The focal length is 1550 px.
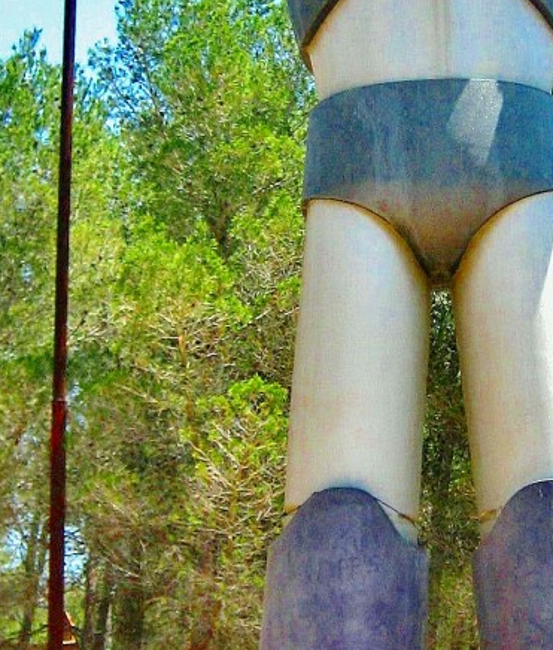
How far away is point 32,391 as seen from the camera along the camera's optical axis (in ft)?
50.5

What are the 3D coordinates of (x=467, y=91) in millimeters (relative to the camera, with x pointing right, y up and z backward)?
(664, 814, -5363)

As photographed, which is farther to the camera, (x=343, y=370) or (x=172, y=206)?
(x=172, y=206)

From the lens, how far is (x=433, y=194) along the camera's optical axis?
531 cm

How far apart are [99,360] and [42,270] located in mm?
1365

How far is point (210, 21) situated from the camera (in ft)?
52.1

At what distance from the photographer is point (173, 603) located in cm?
1491

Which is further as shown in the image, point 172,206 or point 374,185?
point 172,206

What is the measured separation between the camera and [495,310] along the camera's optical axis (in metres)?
5.27

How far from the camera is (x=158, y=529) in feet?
47.1

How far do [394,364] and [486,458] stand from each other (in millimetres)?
448

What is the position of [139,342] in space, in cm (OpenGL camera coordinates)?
(-122, -15, -1403)

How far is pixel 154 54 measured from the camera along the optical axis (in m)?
17.4

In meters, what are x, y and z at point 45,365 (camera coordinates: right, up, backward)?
(-2.21, -0.39, -15.19)

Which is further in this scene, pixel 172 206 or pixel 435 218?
pixel 172 206

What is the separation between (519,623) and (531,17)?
2189 mm

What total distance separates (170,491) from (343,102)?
9.24m

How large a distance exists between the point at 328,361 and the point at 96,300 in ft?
36.5

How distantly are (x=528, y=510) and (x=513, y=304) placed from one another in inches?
27.9

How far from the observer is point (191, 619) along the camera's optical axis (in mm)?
14199

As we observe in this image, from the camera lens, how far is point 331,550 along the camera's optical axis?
16.6 ft
